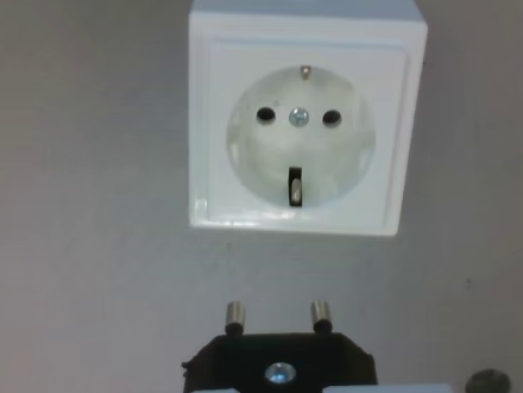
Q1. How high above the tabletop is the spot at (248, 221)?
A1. 2.0 in

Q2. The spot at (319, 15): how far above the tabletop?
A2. 1.8 in

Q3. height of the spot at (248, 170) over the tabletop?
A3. 1.7 in

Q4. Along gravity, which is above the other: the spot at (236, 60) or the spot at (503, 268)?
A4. The spot at (236, 60)

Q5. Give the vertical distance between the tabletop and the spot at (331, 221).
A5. 2.0 in

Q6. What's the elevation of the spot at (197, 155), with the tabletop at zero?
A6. 2.0 in

